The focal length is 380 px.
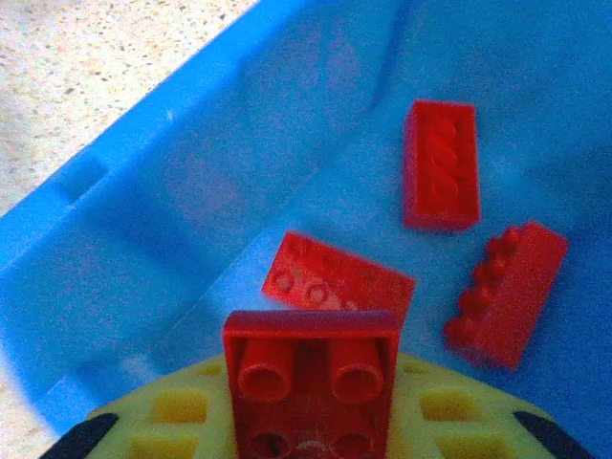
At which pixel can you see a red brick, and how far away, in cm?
(311, 383), 7.2 cm

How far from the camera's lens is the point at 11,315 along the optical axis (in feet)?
0.287

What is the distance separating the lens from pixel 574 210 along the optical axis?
195 millimetres

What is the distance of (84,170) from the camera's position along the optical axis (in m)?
0.084

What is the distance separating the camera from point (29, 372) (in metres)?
0.107

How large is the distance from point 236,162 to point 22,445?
0.160m

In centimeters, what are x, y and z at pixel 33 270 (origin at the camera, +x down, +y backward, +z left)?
(0.8, -8.4, 6.2)

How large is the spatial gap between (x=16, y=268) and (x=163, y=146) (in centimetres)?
4.2

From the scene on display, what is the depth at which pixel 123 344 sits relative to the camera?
0.476 feet

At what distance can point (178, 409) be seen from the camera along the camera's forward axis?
0.070 meters

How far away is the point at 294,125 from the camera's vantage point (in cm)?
14.9

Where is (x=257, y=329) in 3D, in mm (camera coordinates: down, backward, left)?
(18, -68, 9)

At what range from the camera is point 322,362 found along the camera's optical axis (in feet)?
0.234

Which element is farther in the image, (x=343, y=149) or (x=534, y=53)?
(x=343, y=149)

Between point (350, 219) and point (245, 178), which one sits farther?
point (350, 219)

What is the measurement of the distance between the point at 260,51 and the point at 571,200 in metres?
0.183

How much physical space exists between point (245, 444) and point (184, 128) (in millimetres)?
74

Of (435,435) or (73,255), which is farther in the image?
(73,255)
